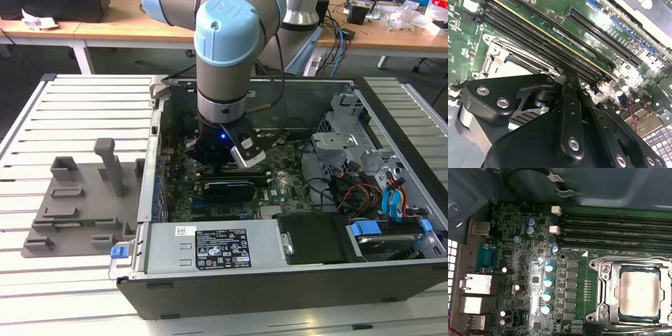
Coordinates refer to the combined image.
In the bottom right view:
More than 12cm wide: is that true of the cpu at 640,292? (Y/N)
N

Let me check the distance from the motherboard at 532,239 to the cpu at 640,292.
~12.5cm

